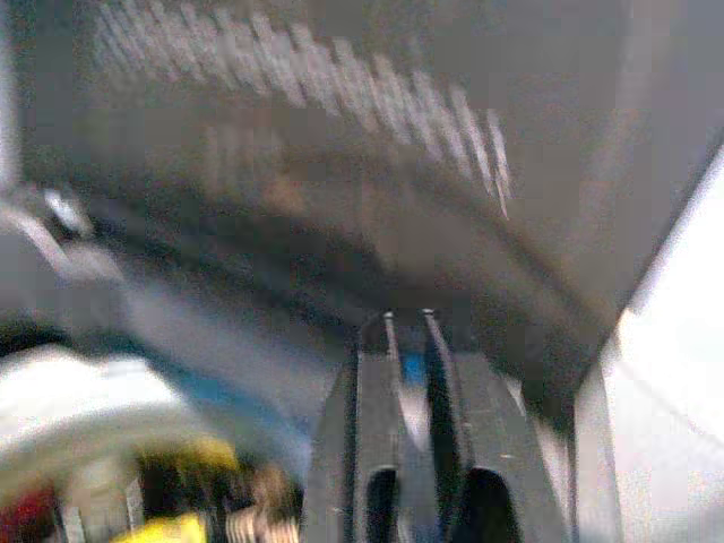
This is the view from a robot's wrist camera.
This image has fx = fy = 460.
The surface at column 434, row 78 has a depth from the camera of nineteen centimetres.
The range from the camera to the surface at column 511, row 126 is nineteen centimetres.
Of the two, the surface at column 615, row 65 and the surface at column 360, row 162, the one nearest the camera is the surface at column 615, row 65.
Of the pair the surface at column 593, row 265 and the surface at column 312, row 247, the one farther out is the surface at column 312, row 247.
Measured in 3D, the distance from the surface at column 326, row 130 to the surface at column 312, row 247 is seven centimetres.
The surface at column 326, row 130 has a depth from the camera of twenty-two centimetres.
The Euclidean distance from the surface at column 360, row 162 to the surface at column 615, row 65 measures eleven centimetres.
